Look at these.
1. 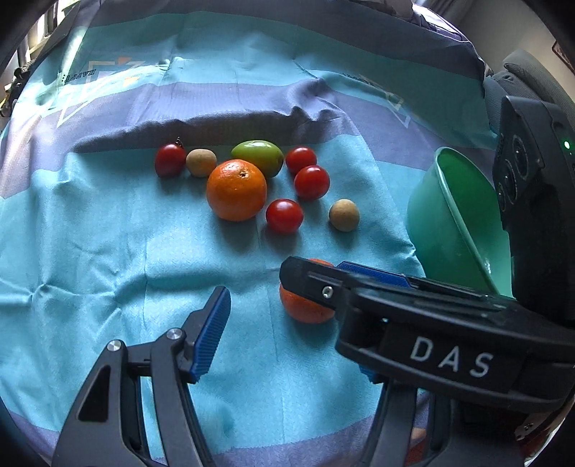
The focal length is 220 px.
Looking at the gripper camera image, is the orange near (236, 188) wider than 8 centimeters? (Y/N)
N

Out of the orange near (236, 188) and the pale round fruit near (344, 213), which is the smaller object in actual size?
the pale round fruit

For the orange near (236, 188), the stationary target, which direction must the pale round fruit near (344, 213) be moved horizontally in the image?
left

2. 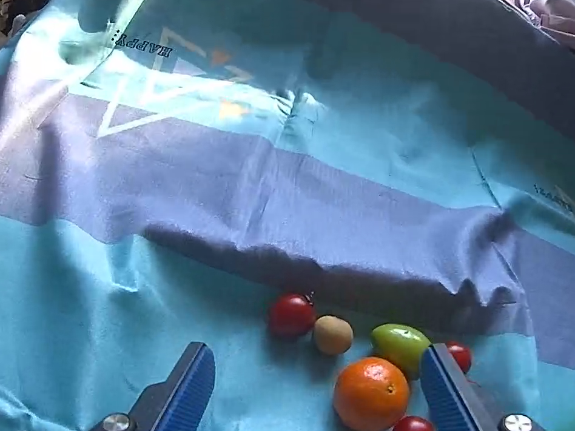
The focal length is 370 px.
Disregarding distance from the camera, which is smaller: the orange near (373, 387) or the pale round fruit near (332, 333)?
the pale round fruit

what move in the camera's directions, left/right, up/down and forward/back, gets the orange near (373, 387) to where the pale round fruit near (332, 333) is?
left: 2 centimeters / up: 2 centimeters / forward: 3 centimeters

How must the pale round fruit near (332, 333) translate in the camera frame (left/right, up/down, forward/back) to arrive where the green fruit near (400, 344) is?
right: 4 centimeters / down: 1 centimeter / forward: 0 centimeters

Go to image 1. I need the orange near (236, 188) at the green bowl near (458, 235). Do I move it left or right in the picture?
right

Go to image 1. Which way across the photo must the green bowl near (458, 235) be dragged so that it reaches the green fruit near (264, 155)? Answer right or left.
left

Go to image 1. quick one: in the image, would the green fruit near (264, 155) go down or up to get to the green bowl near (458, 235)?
down

